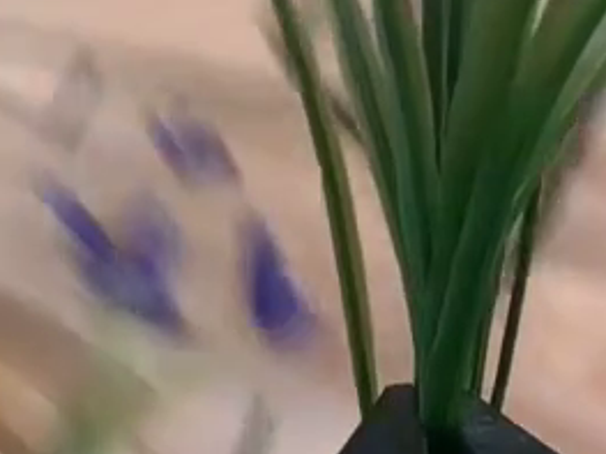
> Can you measure the surface at (180,217) to the surface at (1,178)? [inches] Answer in a sentence.
The direct distance between the surface at (180,217) and the surface at (1,178) works out to 7.9 in.
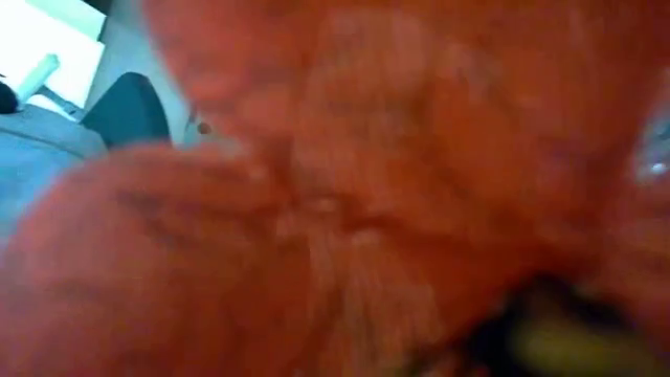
> Can you measure the surface at (39,84) to the surface at (68,69)? [inches] Answer in a sentence.
The direct distance between the surface at (39,84) and the surface at (68,69) works out to 68.1 in.
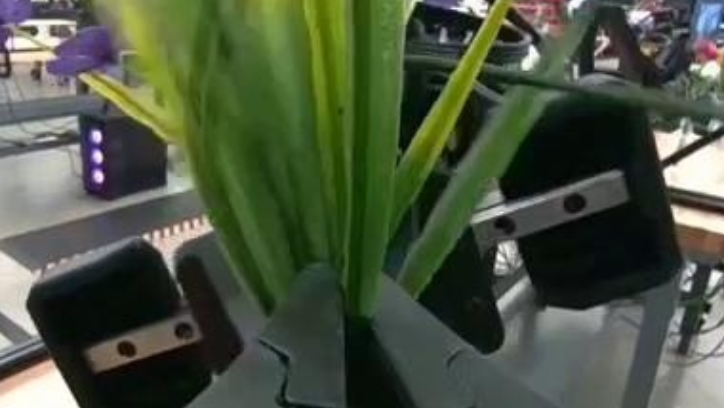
> Can you measure the surface at (216,42) to the surface at (513,229)? [inches] Answer in a sentence.
The direct distance between the surface at (216,42) and the surface at (513,229) works out to 4.3 in.
